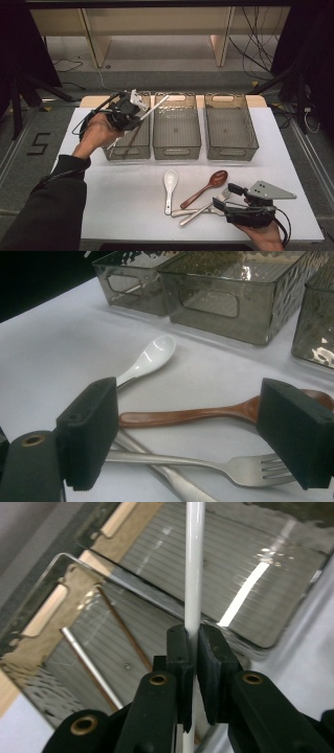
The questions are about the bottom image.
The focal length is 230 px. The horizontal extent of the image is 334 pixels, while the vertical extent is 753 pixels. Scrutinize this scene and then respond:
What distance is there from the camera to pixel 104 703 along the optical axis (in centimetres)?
28.8

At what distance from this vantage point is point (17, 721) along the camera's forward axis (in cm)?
32.2

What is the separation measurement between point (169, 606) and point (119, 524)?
182mm

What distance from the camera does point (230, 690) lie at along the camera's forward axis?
74 mm

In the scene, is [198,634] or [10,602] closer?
[198,634]

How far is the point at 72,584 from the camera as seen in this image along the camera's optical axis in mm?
320

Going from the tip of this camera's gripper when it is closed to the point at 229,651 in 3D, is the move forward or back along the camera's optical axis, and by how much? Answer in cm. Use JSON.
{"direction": "back", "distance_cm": 3.4}

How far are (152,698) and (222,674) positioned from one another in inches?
1.04

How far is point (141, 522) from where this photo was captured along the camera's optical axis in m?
0.35

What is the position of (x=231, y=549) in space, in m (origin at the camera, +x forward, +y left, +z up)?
(0.293, -0.085, 0.102)

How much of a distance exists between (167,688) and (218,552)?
269 mm

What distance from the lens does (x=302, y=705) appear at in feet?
0.73

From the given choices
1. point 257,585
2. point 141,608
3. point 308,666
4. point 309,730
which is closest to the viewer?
point 309,730

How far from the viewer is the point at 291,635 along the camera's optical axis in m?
0.24

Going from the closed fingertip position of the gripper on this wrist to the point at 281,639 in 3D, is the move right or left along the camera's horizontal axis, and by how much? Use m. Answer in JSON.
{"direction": "right", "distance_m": 0.113}

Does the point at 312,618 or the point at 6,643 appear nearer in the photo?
the point at 312,618

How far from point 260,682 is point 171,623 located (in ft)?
0.74

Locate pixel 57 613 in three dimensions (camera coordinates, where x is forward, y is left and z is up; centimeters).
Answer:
(32.3, 15.4, 2.0)

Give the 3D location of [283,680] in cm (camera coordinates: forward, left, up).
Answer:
(23.4, -12.3, -5.5)

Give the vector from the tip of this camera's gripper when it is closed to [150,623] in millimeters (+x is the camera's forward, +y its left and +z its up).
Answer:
(186, 34, 12)

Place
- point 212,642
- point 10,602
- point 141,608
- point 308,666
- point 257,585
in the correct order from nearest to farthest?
1. point 212,642
2. point 308,666
3. point 257,585
4. point 141,608
5. point 10,602

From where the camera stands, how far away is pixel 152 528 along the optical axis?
0.35 metres

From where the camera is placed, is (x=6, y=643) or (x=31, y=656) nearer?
(x=6, y=643)

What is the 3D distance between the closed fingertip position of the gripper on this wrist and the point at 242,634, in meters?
0.16

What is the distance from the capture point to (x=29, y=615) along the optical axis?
29.4 cm

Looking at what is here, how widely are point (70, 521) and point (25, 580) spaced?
47.3cm

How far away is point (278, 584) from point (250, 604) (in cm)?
4.0
